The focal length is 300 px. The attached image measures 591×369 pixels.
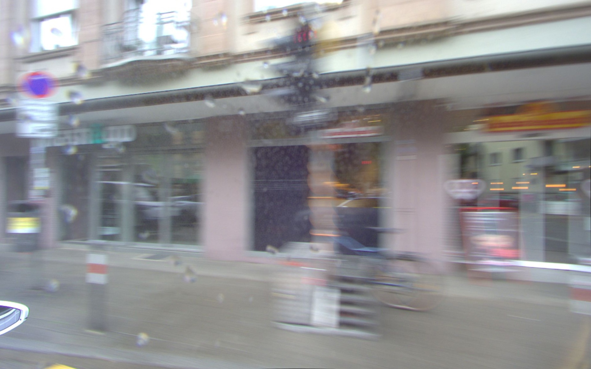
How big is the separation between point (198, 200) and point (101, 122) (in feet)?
18.7

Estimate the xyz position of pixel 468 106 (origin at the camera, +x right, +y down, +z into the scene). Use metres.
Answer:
(3.20, -1.49, 5.60)

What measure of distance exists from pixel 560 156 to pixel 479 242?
10.9 m

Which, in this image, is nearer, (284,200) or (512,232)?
(512,232)

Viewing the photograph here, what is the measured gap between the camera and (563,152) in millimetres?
11208

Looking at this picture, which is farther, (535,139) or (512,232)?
(535,139)

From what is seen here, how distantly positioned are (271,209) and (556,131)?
207 inches

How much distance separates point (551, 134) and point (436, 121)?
2041 mm

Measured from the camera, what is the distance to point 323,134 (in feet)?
11.3

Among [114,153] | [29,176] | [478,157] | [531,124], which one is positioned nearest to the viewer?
[531,124]

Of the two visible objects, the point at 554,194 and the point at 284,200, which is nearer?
the point at 284,200

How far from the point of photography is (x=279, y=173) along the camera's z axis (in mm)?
6070

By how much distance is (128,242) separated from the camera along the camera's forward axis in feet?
23.5

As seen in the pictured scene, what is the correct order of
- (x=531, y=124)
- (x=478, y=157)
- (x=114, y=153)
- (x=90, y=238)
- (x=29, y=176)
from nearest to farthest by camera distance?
(x=531, y=124) → (x=114, y=153) → (x=90, y=238) → (x=29, y=176) → (x=478, y=157)

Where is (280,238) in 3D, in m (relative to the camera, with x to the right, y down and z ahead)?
(-0.30, 0.93, 6.02)

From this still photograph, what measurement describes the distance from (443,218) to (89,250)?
7958 mm

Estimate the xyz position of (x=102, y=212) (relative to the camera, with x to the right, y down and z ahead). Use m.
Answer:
(-4.91, 0.56, 7.67)

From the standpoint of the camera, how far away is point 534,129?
5.23 m

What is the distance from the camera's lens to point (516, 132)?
529 cm

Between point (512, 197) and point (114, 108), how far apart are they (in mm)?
18154

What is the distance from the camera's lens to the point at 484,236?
15.6 ft

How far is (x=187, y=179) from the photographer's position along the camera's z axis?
1258 centimetres

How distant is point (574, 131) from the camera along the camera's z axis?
516 cm
